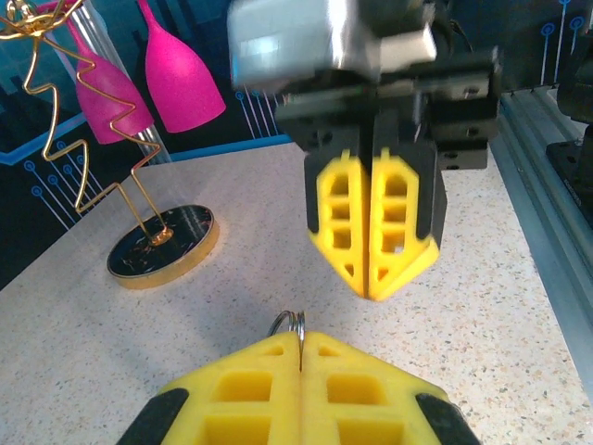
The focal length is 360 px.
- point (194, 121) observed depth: 44.7 cm
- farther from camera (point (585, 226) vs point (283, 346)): point (585, 226)
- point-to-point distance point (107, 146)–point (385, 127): 75.1 cm
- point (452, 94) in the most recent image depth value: 14.6 cm
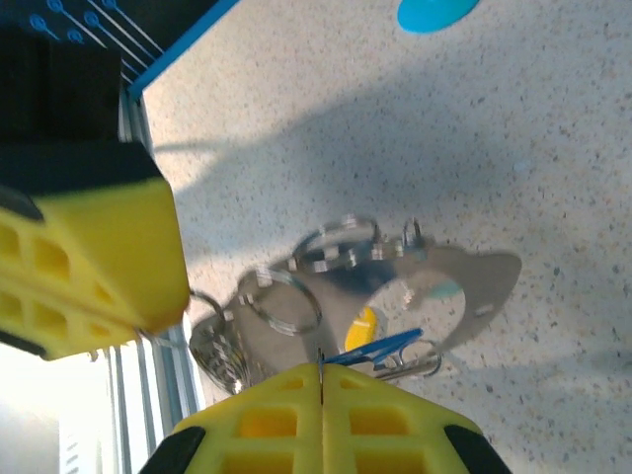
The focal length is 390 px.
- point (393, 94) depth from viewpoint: 32.1 cm
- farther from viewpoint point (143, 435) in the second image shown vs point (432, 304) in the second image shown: point (143, 435) in the second image shown
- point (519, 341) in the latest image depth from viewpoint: 20.8 cm
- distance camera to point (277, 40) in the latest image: 44.0 cm
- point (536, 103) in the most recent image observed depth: 25.5 cm
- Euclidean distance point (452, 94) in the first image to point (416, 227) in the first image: 5.6 cm
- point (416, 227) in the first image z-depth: 14.5 cm
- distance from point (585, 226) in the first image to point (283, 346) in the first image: 37.2 cm
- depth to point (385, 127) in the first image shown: 14.7 cm
